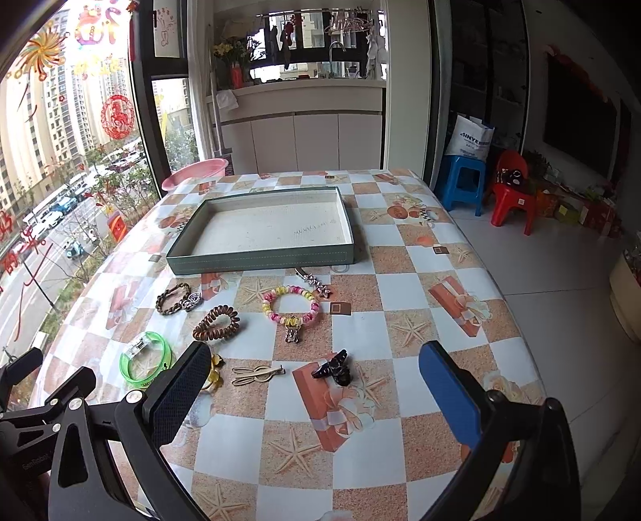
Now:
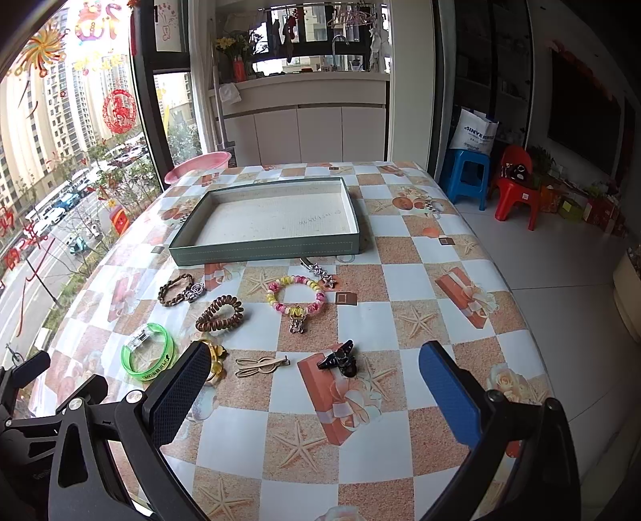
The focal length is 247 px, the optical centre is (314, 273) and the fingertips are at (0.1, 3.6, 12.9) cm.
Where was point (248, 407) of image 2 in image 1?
[244, 415]
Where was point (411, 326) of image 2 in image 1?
[404, 334]
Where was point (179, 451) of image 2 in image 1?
[177, 457]
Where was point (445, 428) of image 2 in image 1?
[438, 434]
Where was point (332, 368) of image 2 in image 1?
[326, 377]
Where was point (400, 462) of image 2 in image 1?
[393, 468]
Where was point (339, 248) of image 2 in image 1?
[334, 258]
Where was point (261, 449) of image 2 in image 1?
[257, 455]
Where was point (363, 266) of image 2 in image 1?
[357, 276]
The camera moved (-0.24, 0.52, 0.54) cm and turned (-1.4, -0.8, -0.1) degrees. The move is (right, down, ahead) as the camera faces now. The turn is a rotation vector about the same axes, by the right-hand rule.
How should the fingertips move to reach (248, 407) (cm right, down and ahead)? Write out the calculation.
In image 1: (244, 415)
Lens distortion: too large to triangulate
Depth ≈ 20.1 cm
Right of the camera ≈ -6.1 cm
Down from the camera ≈ 12.5 cm
From the fingertips = (right, down, depth) - fingertips = (-6.1, 12.5, 20.1) - (0.1, 3.6, 12.9) = (-6.2, 8.9, 7.2) cm
Between the fingers? no
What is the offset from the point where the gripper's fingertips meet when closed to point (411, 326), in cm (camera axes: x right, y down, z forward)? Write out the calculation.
In image 1: (404, 334)
Lens distortion: small
Without the rotation = (404, 334) rotated by (1.4, 0.8, 0.1) degrees = (407, 328)
Shift in x = 407 - 411 = -4 px, too small to triangulate
Depth ≈ 25.7 cm
Right of the camera ≈ 10.9 cm
Down from the camera ≈ 5.8 cm
From the fingertips = (right, down, depth) - fingertips = (10.9, 5.8, 25.7) - (0.1, 3.6, 12.9) = (10.8, 2.2, 12.8) cm
Between the fingers? no
